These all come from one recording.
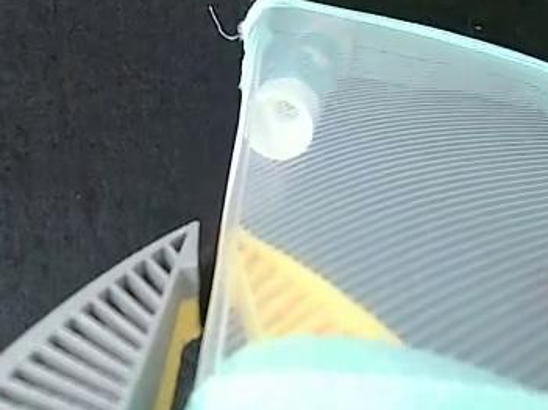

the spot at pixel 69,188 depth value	256 mm
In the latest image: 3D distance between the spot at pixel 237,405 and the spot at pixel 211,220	164 mm
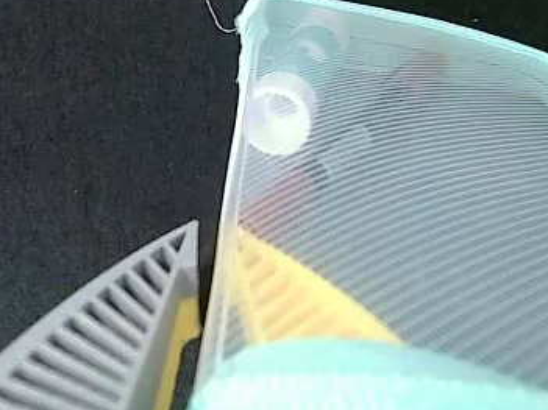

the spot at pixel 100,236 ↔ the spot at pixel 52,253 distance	19 mm
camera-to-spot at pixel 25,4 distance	236 mm
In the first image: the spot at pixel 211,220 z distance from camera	261 mm
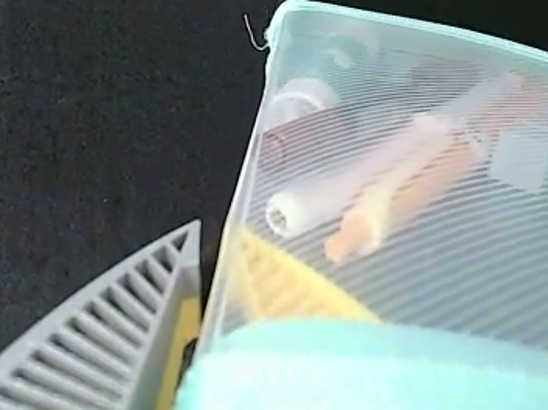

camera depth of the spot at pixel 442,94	224 mm
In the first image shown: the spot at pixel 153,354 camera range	109 mm
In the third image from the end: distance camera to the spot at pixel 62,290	266 mm
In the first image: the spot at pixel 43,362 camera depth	104 mm
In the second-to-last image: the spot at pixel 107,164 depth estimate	252 mm
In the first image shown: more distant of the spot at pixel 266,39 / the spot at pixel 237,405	the spot at pixel 266,39
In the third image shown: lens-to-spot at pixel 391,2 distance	233 mm
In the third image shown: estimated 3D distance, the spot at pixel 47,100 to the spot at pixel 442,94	133 mm
